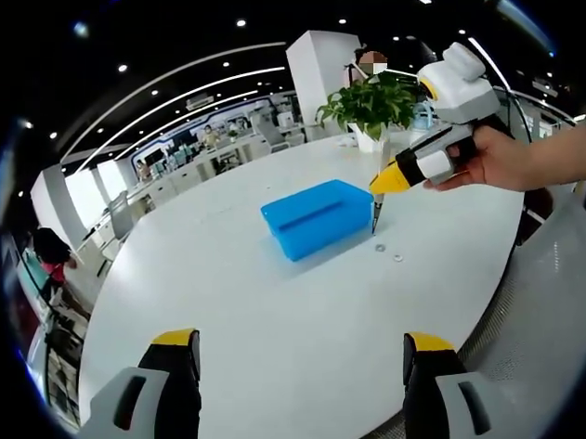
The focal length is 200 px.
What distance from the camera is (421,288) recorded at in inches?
7.55

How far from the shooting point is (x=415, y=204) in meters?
0.34

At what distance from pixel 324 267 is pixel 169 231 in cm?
53.6

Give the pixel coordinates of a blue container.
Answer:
(315, 215)

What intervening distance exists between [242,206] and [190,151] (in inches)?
176.64

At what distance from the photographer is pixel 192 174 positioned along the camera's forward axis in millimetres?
2229

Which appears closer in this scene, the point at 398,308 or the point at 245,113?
the point at 398,308

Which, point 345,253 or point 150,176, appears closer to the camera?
point 345,253

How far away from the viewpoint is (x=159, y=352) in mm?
62

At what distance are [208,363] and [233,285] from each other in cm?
13.0

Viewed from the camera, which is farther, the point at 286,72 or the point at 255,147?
the point at 286,72

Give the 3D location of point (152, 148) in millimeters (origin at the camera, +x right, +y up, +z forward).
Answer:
(-3569, 1903, 3798)

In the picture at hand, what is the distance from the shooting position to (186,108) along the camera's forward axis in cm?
374.2

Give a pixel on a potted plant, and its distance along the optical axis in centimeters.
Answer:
(371, 104), 52.0 centimeters

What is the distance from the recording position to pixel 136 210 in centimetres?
253.9

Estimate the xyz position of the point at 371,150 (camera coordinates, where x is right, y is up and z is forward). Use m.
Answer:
(0.308, 0.282, 0.707)

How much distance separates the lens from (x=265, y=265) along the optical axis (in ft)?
1.00

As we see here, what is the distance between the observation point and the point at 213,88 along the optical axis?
3.72 m

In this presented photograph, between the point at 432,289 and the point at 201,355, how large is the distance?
1.000 feet
